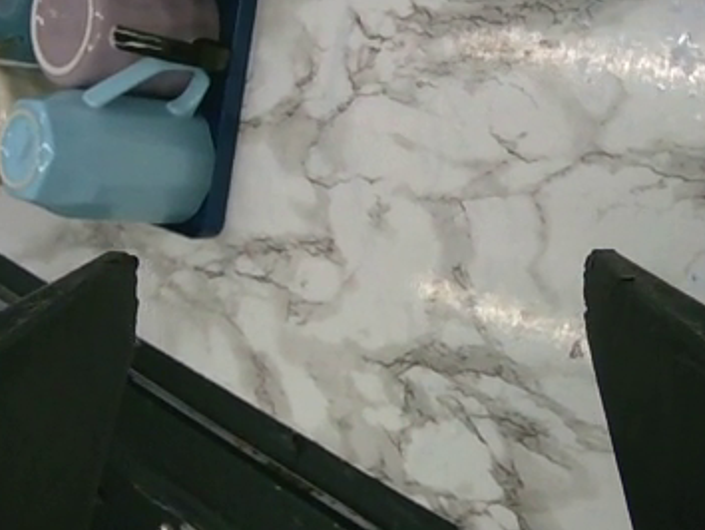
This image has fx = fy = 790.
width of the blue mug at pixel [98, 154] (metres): 0.08
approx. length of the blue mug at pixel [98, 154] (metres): 0.12
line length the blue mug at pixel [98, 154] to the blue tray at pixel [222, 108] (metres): 0.09
